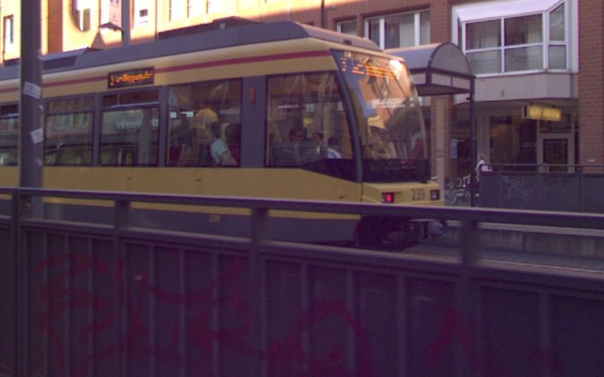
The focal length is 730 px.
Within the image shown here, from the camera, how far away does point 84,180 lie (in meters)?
12.6

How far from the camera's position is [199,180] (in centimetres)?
1072

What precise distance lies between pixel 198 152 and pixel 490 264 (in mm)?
6568

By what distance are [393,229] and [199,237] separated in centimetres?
307

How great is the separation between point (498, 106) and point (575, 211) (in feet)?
41.0

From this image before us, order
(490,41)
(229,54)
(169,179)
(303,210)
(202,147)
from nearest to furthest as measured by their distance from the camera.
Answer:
(303,210)
(229,54)
(169,179)
(202,147)
(490,41)

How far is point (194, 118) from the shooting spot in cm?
1441

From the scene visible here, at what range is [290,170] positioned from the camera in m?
9.75

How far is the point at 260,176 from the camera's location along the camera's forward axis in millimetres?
9993

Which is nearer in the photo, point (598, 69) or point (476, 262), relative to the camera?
point (476, 262)

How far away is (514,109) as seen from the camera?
25579mm

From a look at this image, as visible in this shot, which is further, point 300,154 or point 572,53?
point 572,53

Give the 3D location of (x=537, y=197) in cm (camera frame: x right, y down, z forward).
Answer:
(406, 14, 1274)

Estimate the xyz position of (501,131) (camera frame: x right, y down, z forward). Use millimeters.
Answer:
(8013, -2273, 29482)

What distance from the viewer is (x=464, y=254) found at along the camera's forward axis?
34.9 ft

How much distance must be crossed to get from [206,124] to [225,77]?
2241 millimetres

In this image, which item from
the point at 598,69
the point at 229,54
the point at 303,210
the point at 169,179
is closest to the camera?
the point at 303,210

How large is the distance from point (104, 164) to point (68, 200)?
50.5 inches

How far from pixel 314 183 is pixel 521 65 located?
14.2 meters

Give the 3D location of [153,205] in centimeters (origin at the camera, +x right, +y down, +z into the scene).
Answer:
(-232, 25, 1135)

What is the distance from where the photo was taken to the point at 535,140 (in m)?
28.8

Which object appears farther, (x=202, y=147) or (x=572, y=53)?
(x=572, y=53)

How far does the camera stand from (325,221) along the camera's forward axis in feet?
31.1
